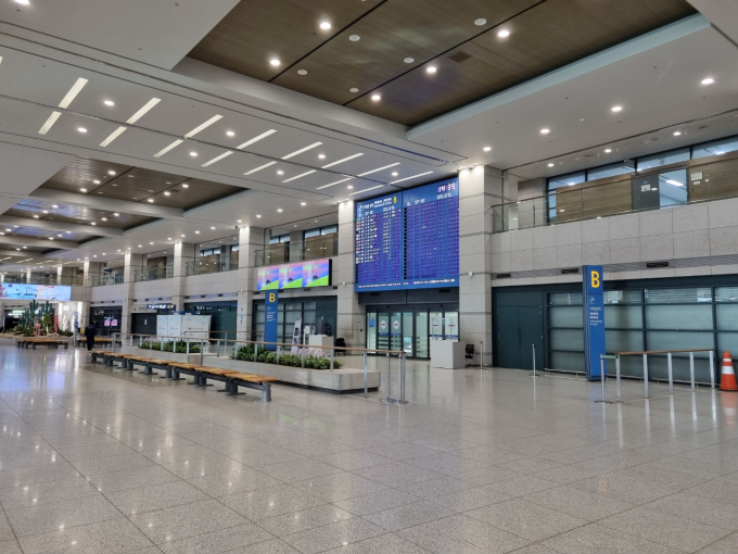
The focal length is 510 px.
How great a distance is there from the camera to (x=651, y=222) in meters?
13.4

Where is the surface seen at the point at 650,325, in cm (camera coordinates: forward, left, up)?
(1351, -748, -128)

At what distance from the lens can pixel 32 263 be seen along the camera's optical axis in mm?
46094

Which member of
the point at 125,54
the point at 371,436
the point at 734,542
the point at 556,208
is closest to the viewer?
the point at 734,542

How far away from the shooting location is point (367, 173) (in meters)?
17.9

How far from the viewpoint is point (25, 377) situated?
12828 millimetres

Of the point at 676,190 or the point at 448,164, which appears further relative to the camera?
the point at 448,164

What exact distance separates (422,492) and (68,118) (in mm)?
13458

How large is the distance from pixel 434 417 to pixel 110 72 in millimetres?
9385

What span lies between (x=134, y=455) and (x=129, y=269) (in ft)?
120

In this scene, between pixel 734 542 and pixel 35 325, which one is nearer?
pixel 734 542

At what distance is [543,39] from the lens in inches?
388

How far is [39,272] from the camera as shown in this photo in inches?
2108

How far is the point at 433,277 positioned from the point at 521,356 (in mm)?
4180

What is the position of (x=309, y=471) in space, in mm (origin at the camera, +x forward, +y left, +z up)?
(4867, 566, -1865)

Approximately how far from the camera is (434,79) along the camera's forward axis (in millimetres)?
11594

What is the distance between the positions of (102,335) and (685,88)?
4268 centimetres

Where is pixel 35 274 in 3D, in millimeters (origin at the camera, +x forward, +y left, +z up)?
(53688, 35233, 286)

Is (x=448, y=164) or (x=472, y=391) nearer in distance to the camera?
(x=472, y=391)

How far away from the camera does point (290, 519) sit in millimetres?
3643

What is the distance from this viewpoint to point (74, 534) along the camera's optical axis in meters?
3.34

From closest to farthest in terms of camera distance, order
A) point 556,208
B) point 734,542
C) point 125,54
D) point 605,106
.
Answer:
point 734,542 → point 125,54 → point 605,106 → point 556,208

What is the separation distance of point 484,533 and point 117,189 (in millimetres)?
22259
